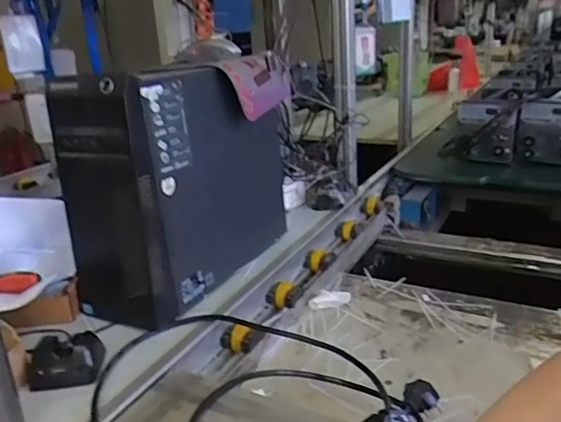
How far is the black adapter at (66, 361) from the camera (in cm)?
71.4
